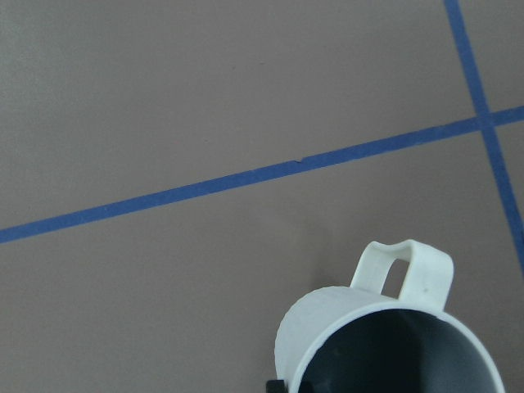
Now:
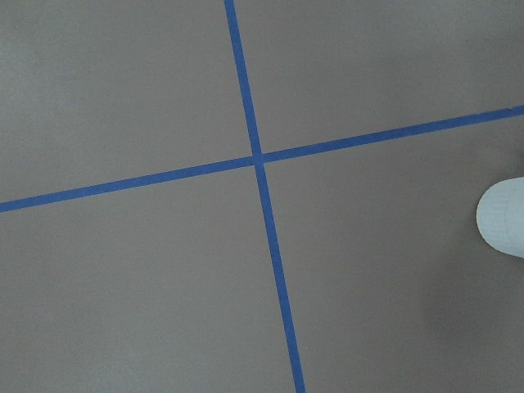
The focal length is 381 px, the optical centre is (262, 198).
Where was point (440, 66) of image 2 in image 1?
[199, 105]
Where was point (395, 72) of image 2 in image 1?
[137, 116]
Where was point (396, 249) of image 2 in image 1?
[145, 369]
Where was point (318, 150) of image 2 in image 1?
[36, 230]
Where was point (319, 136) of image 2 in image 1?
[37, 210]
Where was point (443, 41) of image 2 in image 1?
[203, 69]
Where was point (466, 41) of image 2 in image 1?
[235, 67]
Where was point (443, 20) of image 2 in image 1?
[202, 39]
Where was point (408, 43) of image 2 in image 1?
[154, 75]
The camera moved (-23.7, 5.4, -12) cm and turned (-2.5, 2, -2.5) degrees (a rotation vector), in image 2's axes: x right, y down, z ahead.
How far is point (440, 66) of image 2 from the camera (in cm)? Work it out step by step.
Same point in image 1: (199, 105)
Lens distortion: small
With the camera's turn undone = (199, 105) rotated by (2.5, -2, 2.5) degrees = (189, 84)
Shift in x = 189 - 440 = -251 px
Pixels from centre = 189 - 262 = -73 px
Depth = (focal length × move right - pixels from centre × move ahead) / shift = (381 × (-23.7) - (-73) × (-12)) / (-251) = (-9029.7 - 876) / (-251) = -9905.7 / (-251) = 39.5 cm
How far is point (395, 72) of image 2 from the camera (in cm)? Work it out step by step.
Same point in image 1: (137, 116)
Lens distortion: small
With the camera's turn undone = (137, 116) rotated by (2.5, -2, 2.5) degrees = (125, 92)
Shift in x = 125 - 395 = -270 px
Pixels from centre = 125 - 262 = -137 px
Depth = (focal length × move right - pixels from centre × move ahead) / shift = (381 × (-23.7) - (-137) × (-12)) / (-270) = (-9029.7 - 1644) / (-270) = -10673.7 / (-270) = 39.5 cm
